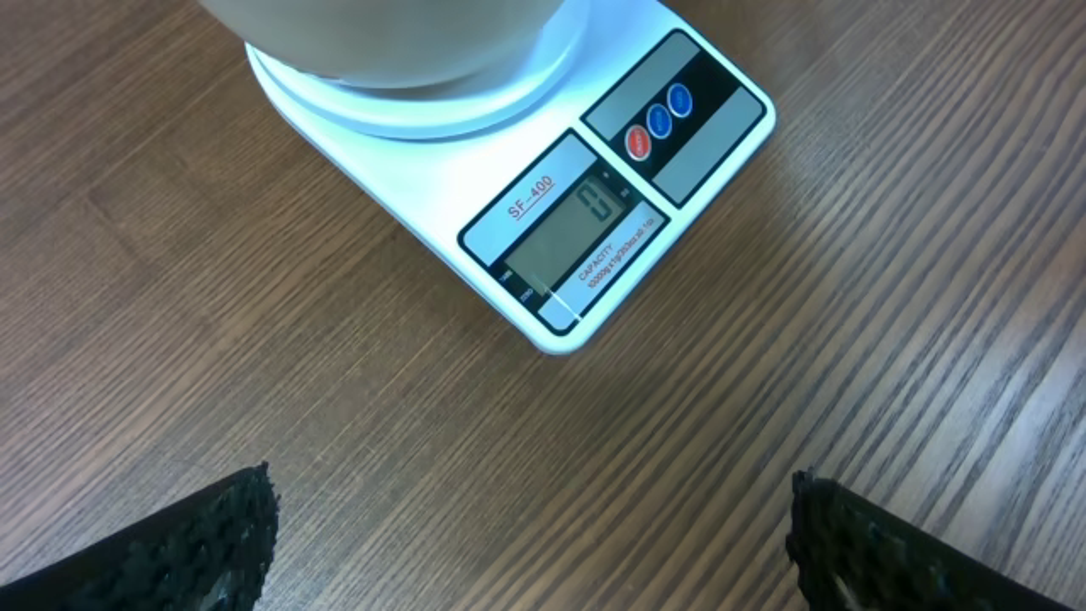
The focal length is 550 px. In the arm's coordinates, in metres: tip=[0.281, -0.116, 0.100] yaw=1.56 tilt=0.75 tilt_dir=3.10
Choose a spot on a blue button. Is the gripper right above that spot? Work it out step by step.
Blue button: pixel (681, 100)
Where the gripper would land: (530, 486)
Error right in the picture ≈ 0.060 m
Error up in the picture ≈ 0.157 m
Picture right, in the arm's axes = (cos(yaw), sin(yaw)) = (cos(1.56), sin(1.56)) = (0.011, 1.000)
Picture up, in the arm's axes = (-sin(yaw), cos(yaw)) = (-1.000, 0.011)
Move = error right * picture right + error up * picture up = 0.060 * (0.011, 1.000) + 0.157 * (-1.000, 0.011) = (-0.156, 0.062) m
New position = tip + move = (0.281, -0.116) + (-0.156, 0.062) = (0.125, -0.054) m
Length of the move = sqrt((-0.156)^2 + 0.062^2) = 0.168 m
Lined up (within 0.02 m)? 0.168 >= 0.02, so no
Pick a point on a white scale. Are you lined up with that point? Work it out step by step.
White scale: pixel (548, 163)
Where the gripper would land: (530, 486)
Error right in the picture ≈ 0.005 m
Error up in the picture ≈ 0.122 m
Picture right, in the arm's axes = (cos(yaw), sin(yaw)) = (cos(1.56), sin(1.56)) = (0.011, 1.000)
Picture up, in the arm's axes = (-sin(yaw), cos(yaw)) = (-1.000, 0.011)
Move = error right * picture right + error up * picture up = 0.005 * (0.011, 1.000) + 0.122 * (-1.000, 0.011) = (-0.122, 0.006) m
New position = tip + move = (0.281, -0.116) + (-0.122, 0.006) = (0.159, -0.110) m
Length of the move = sqrt((-0.122)^2 + 0.006^2) = 0.122 m
Lined up (within 0.02 m)? 0.122 >= 0.02, so no
